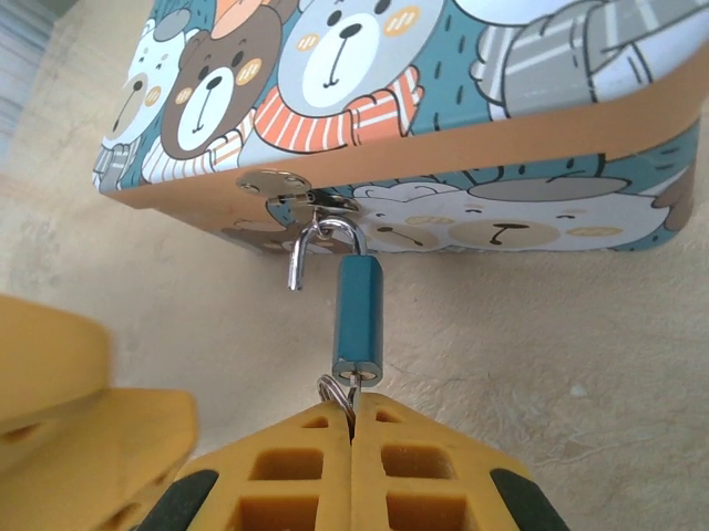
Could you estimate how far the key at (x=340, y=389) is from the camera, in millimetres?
Around 92 millimetres.

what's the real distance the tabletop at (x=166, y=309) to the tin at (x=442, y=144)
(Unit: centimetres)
It comes to 19.9 centimetres.

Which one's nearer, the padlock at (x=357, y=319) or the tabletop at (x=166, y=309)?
Should be the padlock.

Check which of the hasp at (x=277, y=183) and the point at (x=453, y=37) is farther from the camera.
The hasp at (x=277, y=183).

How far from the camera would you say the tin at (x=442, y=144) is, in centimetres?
Around 7.7 centimetres.

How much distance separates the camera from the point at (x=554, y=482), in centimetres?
It's roughly 11.0 centimetres from the lens.

